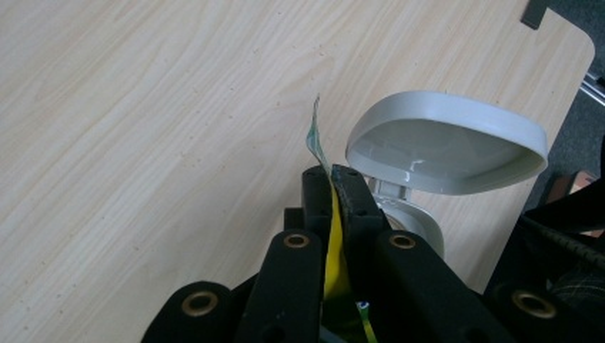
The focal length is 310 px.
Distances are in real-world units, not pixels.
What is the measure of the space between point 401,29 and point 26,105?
0.36 m

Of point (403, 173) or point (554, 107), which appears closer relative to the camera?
point (403, 173)

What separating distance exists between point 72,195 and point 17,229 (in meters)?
0.04

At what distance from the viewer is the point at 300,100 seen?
0.962ft

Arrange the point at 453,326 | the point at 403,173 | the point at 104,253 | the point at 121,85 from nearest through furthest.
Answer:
the point at 453,326 → the point at 403,173 → the point at 104,253 → the point at 121,85

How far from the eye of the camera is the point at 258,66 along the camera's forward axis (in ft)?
0.97

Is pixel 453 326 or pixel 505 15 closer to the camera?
pixel 453 326

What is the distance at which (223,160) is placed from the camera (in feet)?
0.90

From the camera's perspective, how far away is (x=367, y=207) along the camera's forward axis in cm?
8.6

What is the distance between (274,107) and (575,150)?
3.977 feet

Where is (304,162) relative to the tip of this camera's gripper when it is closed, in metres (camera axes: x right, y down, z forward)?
(-0.008, -0.016, 0.168)

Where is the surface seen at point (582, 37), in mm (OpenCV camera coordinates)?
(316, -151, 348)

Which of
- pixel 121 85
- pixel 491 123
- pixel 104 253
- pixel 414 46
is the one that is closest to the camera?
pixel 491 123

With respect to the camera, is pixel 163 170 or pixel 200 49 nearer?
pixel 163 170

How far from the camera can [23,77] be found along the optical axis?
268mm

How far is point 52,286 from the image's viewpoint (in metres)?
0.24

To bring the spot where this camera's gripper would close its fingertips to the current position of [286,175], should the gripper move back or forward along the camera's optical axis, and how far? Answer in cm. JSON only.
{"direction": "forward", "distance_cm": 16.4}

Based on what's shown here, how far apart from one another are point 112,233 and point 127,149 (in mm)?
71

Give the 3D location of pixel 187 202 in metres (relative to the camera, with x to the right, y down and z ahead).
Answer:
(-0.098, 0.026, 0.262)

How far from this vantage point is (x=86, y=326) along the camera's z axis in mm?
235

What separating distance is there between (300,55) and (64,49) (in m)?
0.21

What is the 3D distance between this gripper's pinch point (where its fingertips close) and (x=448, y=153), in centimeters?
7.0

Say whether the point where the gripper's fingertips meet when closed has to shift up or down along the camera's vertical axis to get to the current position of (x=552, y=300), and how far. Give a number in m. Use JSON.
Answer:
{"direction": "down", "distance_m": 0.016}

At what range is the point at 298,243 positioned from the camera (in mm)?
75

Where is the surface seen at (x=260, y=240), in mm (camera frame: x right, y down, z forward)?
(-36, 58, 263)

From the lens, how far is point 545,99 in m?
0.33

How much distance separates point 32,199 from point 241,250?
0.571 feet
